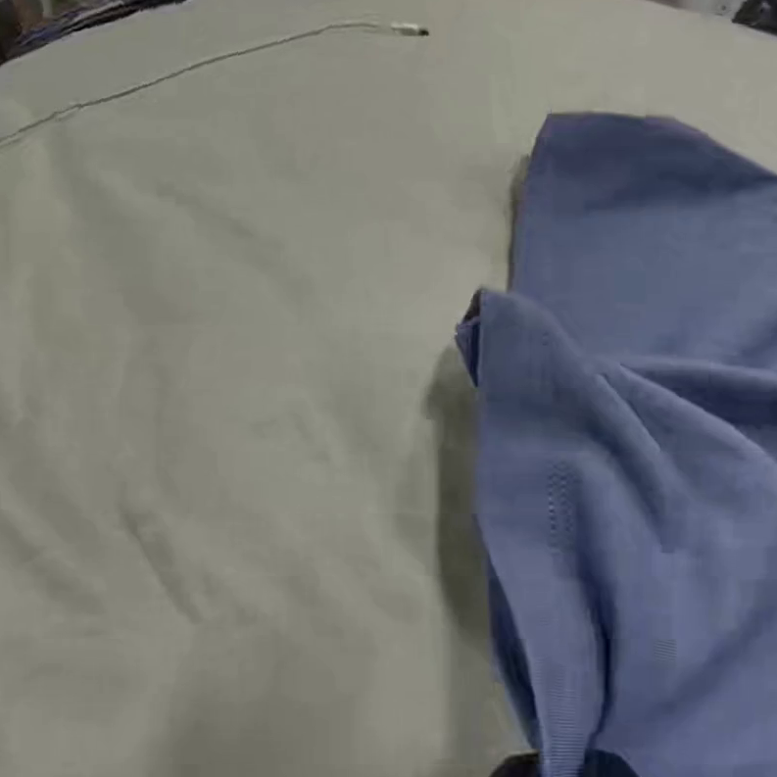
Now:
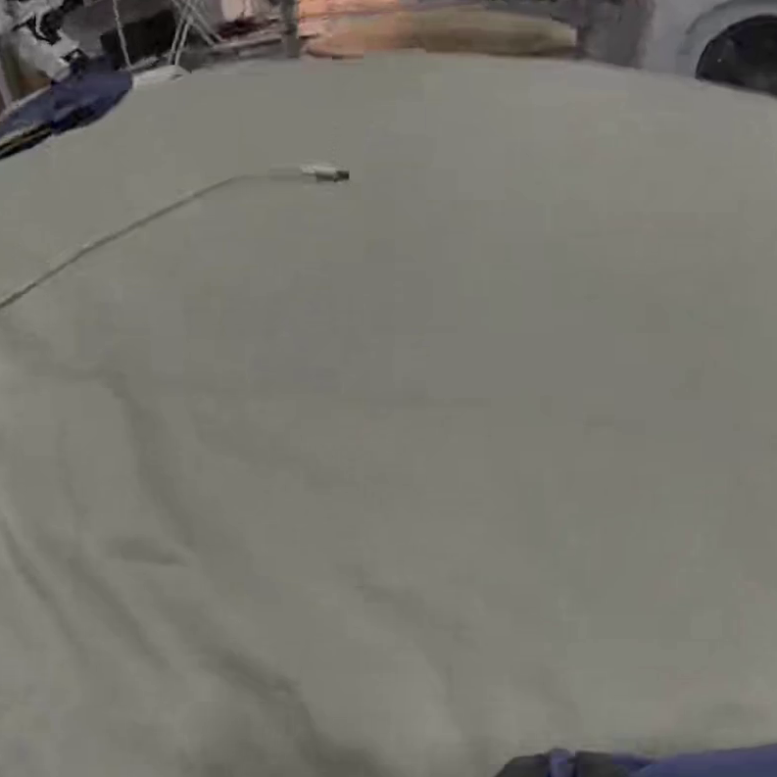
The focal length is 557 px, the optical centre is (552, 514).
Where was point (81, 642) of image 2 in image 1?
[196, 236]
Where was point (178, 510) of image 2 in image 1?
[293, 173]
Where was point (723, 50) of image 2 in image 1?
[759, 12]
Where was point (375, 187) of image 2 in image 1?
[449, 41]
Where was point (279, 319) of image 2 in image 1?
[376, 95]
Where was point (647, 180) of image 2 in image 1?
[665, 63]
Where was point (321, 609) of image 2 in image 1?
[398, 216]
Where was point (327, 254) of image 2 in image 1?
[412, 69]
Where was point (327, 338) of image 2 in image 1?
[413, 105]
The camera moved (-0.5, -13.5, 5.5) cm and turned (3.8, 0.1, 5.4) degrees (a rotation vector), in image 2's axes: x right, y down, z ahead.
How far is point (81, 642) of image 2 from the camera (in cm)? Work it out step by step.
Match in image 1: (196, 236)
Lens distortion: too large to triangulate
Depth by eye ≈ 14.1 cm
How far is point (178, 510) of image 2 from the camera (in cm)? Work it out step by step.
Match in image 1: (293, 173)
Lens distortion: too large to triangulate
Depth by eye ≈ 17.1 cm
